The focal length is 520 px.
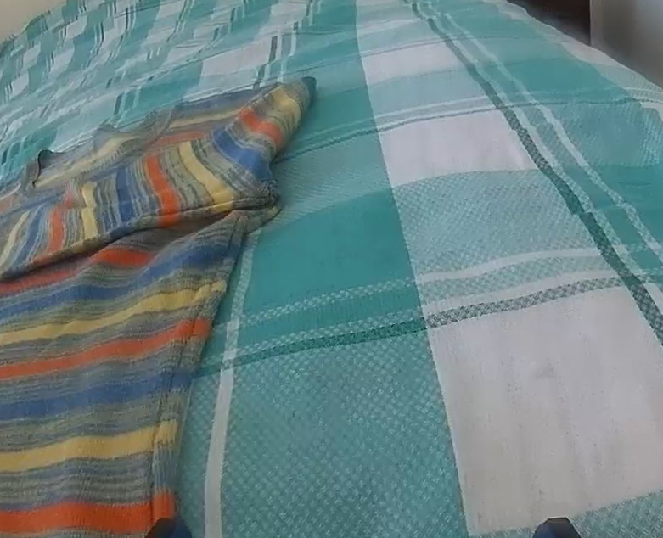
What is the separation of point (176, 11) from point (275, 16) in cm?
46.5

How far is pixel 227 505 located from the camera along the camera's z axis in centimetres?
14.2

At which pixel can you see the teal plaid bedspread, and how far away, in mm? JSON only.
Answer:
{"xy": [521, 312], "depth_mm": 176}

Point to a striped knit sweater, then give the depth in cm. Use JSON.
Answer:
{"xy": [11, 416], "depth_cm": 19.3}

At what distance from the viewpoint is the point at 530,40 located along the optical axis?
1.375 feet

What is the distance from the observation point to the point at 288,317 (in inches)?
7.95

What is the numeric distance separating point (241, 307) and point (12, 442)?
114 mm

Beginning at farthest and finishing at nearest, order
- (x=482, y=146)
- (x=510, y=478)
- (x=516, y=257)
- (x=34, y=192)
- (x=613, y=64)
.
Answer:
(x=34, y=192), (x=613, y=64), (x=482, y=146), (x=516, y=257), (x=510, y=478)

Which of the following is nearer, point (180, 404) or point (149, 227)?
point (180, 404)

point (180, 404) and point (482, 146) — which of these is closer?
point (180, 404)

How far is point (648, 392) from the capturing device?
0.138 m

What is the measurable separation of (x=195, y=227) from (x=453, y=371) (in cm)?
17.2

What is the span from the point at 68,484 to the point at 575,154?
27.5 centimetres

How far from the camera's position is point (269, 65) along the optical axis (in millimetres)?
512

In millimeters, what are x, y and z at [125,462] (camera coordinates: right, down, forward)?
(-70, 62, 157)

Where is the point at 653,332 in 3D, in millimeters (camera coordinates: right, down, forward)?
(110, 17, 155)

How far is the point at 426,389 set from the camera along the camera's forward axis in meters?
0.160

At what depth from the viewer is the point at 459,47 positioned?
423 mm

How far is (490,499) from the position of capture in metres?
0.127
